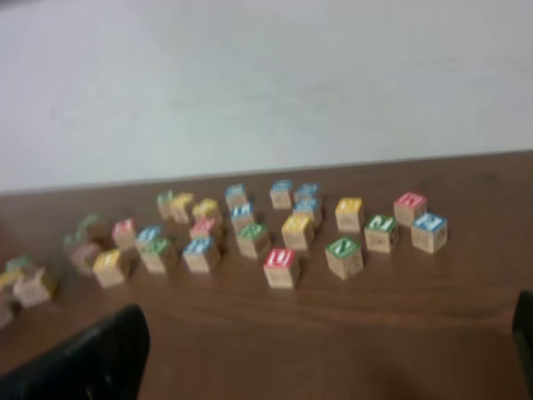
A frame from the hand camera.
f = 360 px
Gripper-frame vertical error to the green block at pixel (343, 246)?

0.141 metres down.

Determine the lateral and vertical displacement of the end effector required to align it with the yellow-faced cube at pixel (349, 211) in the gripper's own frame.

0.032 metres right / 0.133 metres down.

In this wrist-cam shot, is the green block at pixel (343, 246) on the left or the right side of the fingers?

Right.

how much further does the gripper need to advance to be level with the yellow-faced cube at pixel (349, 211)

0.335 metres.

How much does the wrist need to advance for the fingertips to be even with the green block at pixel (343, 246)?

0.267 metres.

